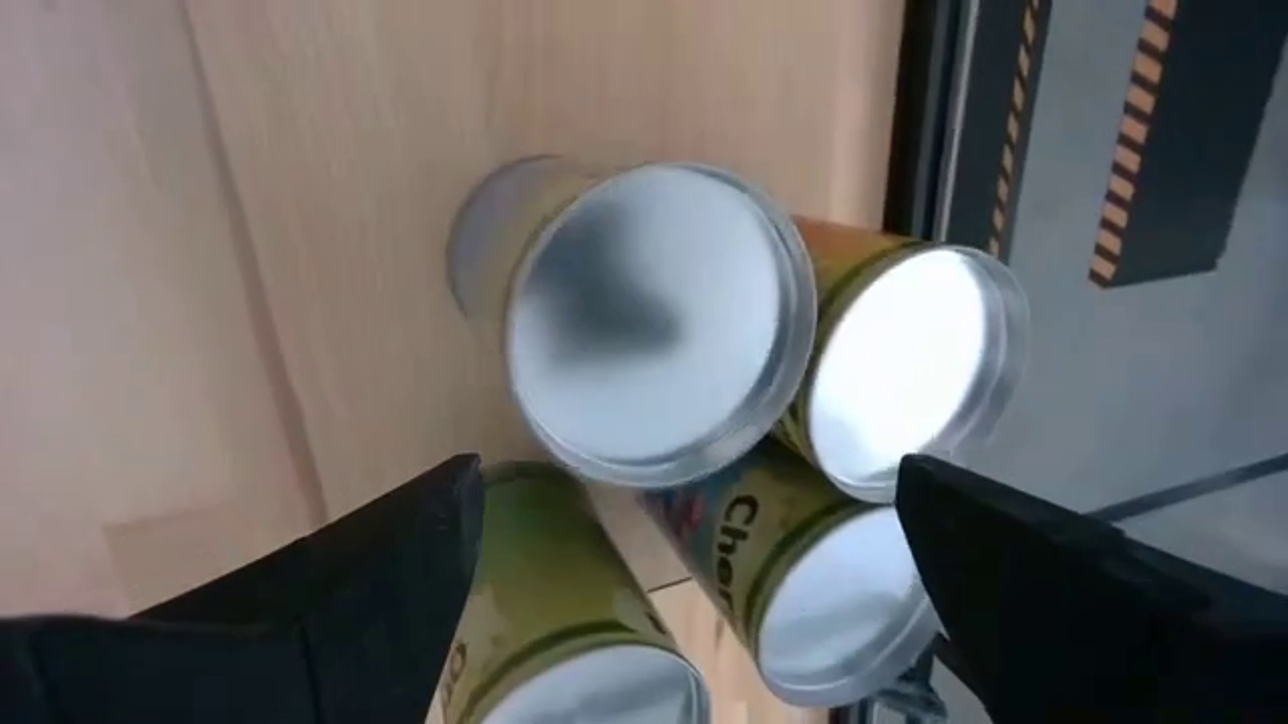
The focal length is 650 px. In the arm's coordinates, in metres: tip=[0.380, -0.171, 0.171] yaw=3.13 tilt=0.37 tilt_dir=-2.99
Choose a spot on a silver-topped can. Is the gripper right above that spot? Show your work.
Silver-topped can: pixel (632, 278)
Spot straight below the gripper: (613, 390)
Offset right in the image ~ 0.005 m
Offset up in the image ~ 0.026 m
Image right, in the arm's axes = (cos(yaw), sin(yaw)) = (cos(3.13), sin(3.13)) = (-1.000, 0.012)
Image up, in the arm's axes = (-sin(yaw), cos(yaw)) = (-0.012, -1.000)
Move = offset right * image right + offset up * image up = 0.005 * (-1.000, 0.012) + 0.026 * (-0.012, -1.000) = (-0.005, -0.026) m
Goal = tip + move = (0.380, -0.171) + (-0.005, -0.026) = (0.375, -0.197) m
Length of the move = sqrt((-0.005)**2 + (-0.026)**2) = 0.026 m
Lined up (within 0.02 m)? 0.026 >= 0.02, so no
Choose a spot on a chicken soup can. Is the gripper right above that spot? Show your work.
Chicken soup can: pixel (566, 654)
Spot straight below the gripper: (613, 390)
Offset right in the image ~ -0.013 m
Offset up in the image ~ -0.070 m
Image right, in the arm's axes = (cos(yaw), sin(yaw)) = (cos(3.13), sin(3.13)) = (-1.000, 0.012)
Image up, in the arm's axes = (-sin(yaw), cos(yaw)) = (-0.012, -1.000)
Move = offset right * image right + offset up * image up = -0.013 * (-1.000, 0.012) + (-0.070) * (-0.012, -1.000) = (0.014, 0.070) m
Goal = tip + move = (0.380, -0.171) + (0.014, 0.070) = (0.394, -0.101) m
Length of the move = sqrt(0.014**2 + 0.070**2) = 0.071 m
Lined up (within 0.02 m)? 0.071 >= 0.02, so no
